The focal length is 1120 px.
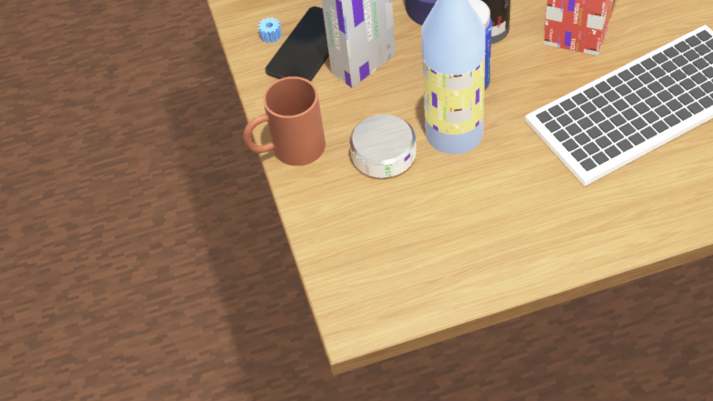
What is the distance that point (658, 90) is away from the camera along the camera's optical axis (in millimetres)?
1463

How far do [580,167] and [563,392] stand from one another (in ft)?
3.164

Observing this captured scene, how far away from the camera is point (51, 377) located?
7.765 feet

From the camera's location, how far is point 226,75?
2.854 m

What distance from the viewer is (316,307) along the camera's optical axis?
132.5cm

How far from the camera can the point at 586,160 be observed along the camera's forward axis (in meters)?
1.403

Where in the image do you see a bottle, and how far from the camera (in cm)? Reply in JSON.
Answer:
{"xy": [453, 66], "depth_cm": 131.6}

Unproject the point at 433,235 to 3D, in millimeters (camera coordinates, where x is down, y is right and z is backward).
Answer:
(44, 95, -1373)

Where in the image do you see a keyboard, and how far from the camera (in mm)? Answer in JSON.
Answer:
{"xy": [646, 104], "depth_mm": 1455}

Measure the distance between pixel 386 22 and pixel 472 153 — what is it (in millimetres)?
216

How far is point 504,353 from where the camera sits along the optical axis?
231.7 cm

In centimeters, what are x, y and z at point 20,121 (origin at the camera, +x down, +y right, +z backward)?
(-19.9, -84.4, -281.4)

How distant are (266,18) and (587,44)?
461mm

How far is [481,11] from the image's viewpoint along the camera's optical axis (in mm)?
1420

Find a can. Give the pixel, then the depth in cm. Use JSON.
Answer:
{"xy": [383, 145], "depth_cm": 142.0}

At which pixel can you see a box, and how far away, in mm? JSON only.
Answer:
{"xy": [358, 19], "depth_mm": 1449}

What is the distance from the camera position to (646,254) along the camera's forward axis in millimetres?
1333

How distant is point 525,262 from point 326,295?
0.242m
